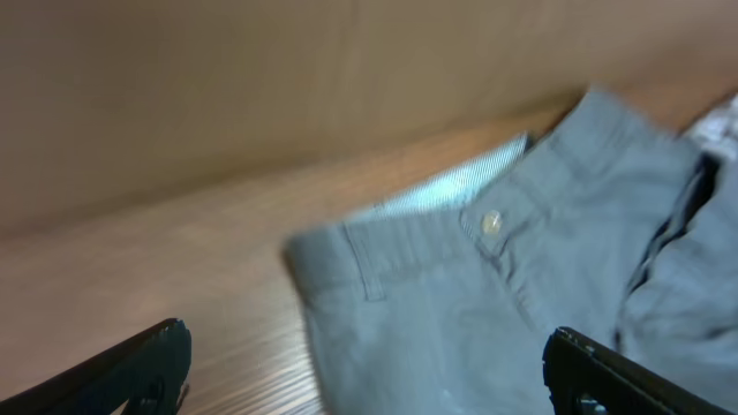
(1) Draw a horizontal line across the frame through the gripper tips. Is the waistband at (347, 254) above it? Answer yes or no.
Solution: yes
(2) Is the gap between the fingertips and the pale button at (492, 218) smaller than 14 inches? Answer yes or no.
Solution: yes
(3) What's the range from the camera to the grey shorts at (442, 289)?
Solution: 10.4 inches
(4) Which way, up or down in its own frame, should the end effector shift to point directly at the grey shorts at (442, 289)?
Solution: down
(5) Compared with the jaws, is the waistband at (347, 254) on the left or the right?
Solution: left
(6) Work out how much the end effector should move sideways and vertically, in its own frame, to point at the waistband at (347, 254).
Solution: left: 0.6 inches / down: 2.7 inches
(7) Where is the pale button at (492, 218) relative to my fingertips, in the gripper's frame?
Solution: right: 3.8 inches / down: 2.5 inches / forward: 7.4 inches
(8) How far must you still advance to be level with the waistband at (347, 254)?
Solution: 5.7 inches
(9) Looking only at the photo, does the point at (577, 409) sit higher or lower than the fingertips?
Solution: lower
